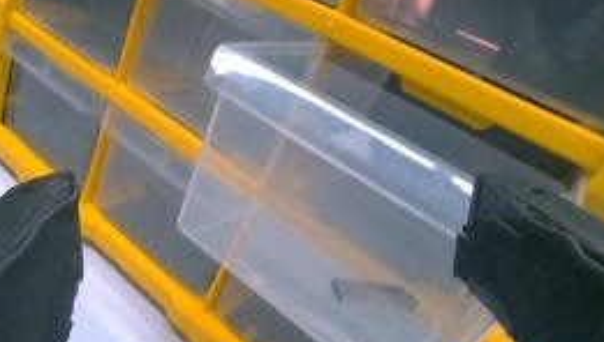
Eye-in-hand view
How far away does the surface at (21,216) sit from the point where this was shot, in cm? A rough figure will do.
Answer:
7 centimetres
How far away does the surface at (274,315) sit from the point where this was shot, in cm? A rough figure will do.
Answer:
28 centimetres
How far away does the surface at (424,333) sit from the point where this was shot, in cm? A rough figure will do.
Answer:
17 centimetres
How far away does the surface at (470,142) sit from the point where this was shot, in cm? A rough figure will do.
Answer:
21 centimetres
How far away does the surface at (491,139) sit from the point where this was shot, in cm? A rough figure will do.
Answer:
22 centimetres
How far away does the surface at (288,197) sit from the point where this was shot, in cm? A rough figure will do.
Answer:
18 centimetres
